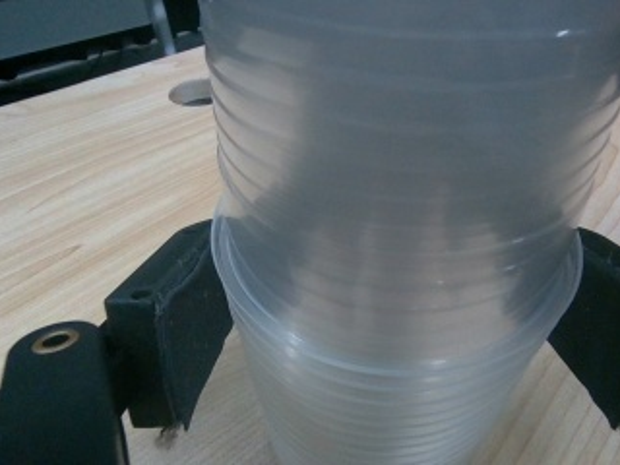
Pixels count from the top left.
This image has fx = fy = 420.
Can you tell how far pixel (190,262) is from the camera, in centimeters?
around 8.2 centimeters
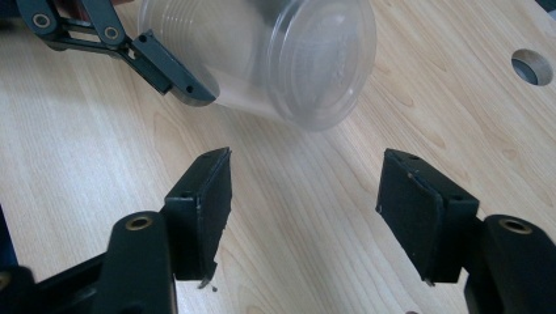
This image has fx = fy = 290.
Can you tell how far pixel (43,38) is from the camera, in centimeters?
around 11.0 centimeters
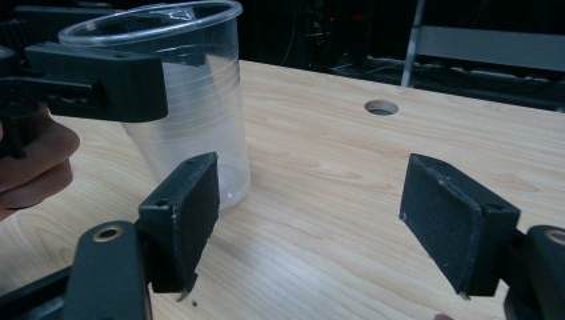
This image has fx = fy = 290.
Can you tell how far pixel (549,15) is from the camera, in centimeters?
around 140.9 centimeters
